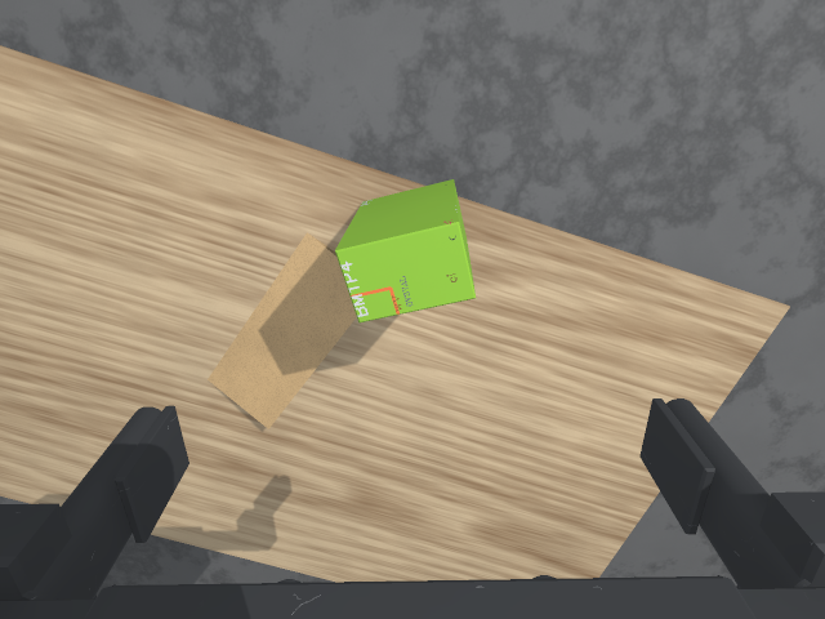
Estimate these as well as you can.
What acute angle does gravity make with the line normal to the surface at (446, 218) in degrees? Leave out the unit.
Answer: 89
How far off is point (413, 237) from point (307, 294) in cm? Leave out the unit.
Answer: 13.3
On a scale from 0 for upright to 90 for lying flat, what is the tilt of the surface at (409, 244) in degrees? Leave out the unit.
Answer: 90
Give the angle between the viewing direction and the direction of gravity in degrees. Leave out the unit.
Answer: 25
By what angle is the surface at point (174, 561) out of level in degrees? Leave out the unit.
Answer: 0
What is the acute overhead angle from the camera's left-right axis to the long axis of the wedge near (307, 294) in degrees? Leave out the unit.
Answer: 53
